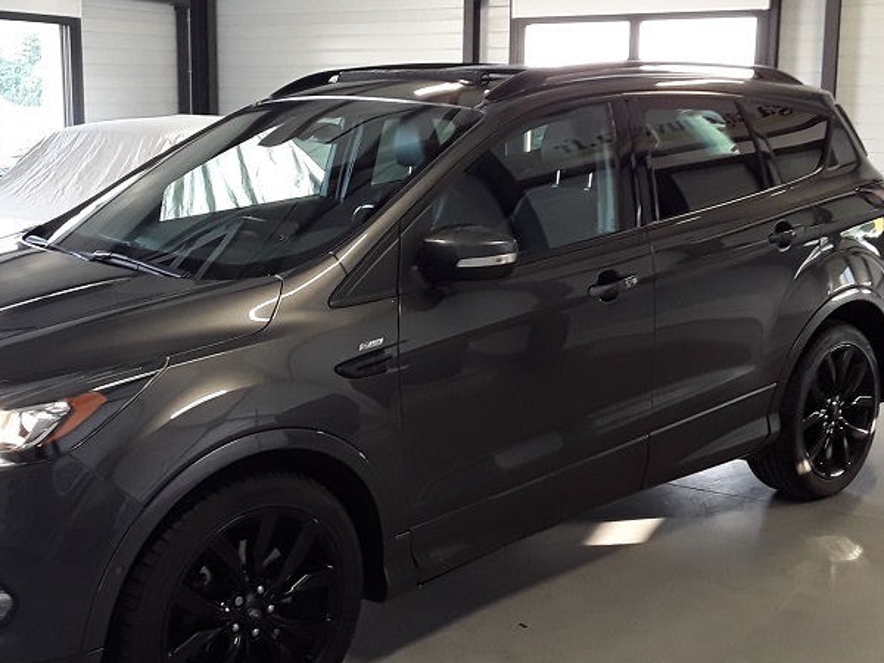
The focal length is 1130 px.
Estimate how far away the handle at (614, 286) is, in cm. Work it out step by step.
Edge pixels: (594, 299), (633, 273)
Real size ≈ 14.1 cm
Size in pixels = sqrt((633 - 594)^2 + (299 - 273)^2) = 47 px
Distance = focal length * real size / size in pixels = 1130 * 14.1 / 47 = 339.0 cm
